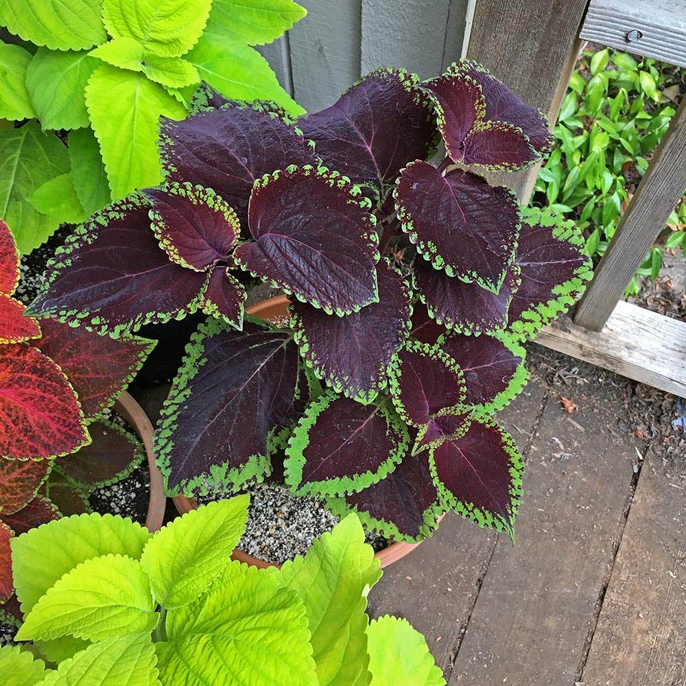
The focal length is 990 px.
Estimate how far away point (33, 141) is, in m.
1.134
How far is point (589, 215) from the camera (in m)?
1.417
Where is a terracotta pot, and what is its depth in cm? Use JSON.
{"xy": [239, 555], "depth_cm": 102.2}
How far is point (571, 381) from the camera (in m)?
1.362
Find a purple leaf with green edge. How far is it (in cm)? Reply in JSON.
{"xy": [117, 275], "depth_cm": 73.8}
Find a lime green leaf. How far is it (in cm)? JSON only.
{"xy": [95, 603], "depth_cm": 72.7}
